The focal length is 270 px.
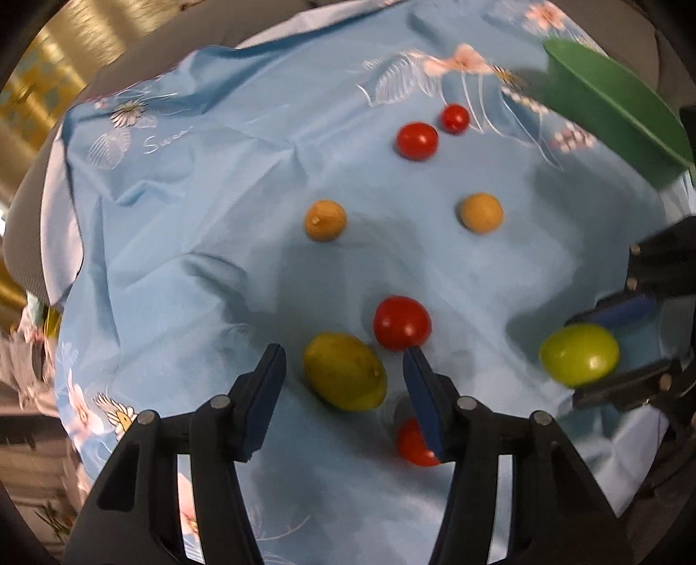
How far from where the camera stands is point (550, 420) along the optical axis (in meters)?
0.057

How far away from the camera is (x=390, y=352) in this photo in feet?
0.459

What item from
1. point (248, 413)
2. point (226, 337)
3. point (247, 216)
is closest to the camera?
point (248, 413)

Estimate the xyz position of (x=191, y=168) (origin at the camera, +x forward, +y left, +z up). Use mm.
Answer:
(195, 144, 106)

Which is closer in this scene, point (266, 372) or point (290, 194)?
point (266, 372)

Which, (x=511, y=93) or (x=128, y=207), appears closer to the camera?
(x=511, y=93)

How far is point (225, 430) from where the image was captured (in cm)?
6.2

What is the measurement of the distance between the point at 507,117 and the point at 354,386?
0.236m

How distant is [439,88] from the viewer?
188 millimetres

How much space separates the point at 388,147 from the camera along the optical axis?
0.619ft

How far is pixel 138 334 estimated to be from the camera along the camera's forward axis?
16.1cm

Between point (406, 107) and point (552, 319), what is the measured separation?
205mm

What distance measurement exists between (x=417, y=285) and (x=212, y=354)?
4.84 inches

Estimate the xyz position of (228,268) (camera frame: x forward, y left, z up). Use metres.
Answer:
(0.166, 0.081, 0.011)

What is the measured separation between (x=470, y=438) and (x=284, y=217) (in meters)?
0.171

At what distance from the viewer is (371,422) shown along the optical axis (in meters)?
0.126

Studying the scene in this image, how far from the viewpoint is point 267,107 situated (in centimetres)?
24.6
